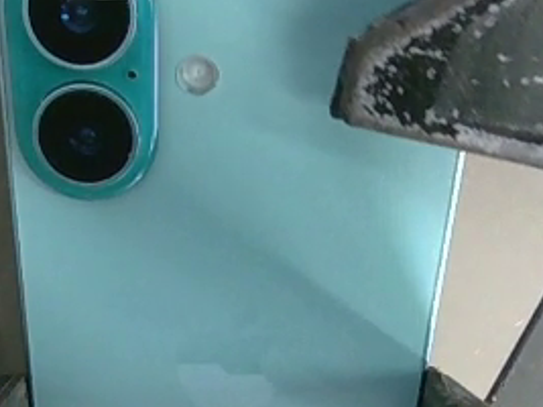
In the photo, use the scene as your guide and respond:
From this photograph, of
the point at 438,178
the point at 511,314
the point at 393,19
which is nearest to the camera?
the point at 393,19

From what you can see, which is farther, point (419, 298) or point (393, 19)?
point (419, 298)

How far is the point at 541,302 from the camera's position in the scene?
0.880 ft

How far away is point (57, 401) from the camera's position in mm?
136

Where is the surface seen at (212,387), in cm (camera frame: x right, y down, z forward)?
(-1.0, 3.2, 13.6)

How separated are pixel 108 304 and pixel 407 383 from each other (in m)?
0.054

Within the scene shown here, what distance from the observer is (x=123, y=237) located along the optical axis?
0.126m

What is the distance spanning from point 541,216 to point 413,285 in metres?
0.135

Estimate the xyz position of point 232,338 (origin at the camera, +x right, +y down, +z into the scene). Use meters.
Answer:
(-0.007, 0.023, 0.133)

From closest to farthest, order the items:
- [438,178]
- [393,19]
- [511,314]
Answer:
[393,19], [438,178], [511,314]

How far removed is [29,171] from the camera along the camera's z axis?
121 millimetres

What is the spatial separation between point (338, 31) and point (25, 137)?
0.048m

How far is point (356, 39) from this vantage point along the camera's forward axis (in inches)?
4.22

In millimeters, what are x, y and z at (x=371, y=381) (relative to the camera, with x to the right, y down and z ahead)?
(17, 31, 138)

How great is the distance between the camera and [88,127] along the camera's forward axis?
0.384ft

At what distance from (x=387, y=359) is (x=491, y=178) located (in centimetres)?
10.6

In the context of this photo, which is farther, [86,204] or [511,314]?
[511,314]

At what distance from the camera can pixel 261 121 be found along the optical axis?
4.75 inches

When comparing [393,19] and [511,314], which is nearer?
[393,19]

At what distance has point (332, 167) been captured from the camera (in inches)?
4.88

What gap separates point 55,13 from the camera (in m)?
0.112

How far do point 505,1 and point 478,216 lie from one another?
0.136m

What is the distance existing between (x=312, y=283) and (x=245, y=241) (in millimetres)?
13
